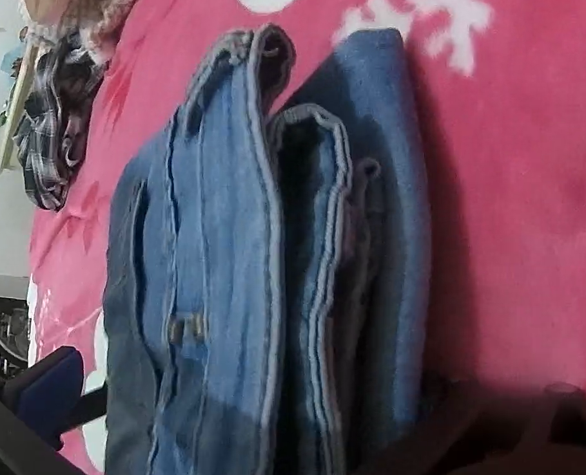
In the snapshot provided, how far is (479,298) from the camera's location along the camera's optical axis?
118 millimetres

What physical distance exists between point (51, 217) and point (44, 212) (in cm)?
7.9

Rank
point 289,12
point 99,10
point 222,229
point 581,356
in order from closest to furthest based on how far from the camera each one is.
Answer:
1. point 581,356
2. point 222,229
3. point 289,12
4. point 99,10

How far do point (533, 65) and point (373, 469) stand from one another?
103 millimetres

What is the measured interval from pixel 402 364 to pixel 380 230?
0.109 ft

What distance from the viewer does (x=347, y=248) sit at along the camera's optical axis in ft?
0.36

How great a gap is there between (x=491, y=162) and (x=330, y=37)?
0.330 ft

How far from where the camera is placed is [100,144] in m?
0.51

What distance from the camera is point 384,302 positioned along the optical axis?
116 mm

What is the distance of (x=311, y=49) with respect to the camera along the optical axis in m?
0.20

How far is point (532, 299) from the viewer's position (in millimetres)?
107

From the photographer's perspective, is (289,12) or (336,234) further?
(289,12)

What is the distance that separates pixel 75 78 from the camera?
562mm

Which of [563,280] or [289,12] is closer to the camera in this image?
[563,280]

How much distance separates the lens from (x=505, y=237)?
0.12 m

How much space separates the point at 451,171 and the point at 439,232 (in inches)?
0.69

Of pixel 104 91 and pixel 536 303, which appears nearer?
pixel 536 303

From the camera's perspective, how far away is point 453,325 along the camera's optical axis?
0.12 m

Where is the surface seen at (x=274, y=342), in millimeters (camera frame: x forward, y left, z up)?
(103, 4, -23)

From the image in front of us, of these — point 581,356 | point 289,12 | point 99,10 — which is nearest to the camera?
point 581,356

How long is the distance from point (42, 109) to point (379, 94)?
22.97 inches

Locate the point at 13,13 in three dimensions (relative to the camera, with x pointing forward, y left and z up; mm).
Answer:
(1367, 963, 821)

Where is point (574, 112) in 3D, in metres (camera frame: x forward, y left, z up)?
(0.100, -0.070, 0.030)
